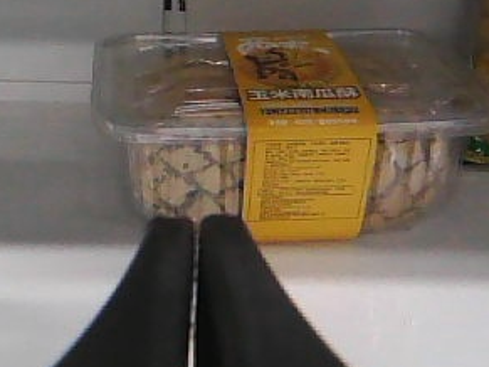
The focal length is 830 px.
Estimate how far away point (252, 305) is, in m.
0.091
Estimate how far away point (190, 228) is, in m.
0.114
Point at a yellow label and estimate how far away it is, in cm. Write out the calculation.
Location: (308, 113)
Endpoints: (247, 140), (377, 125)
Span in the image = √((377 − 247)² + (140 − 125)²) = 131 px
Real span ≈ 7.2 cm
Depth = focal length × real span / span in the image = 830 × 7.2 / 131 = 45.6 cm
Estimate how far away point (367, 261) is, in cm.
48.9
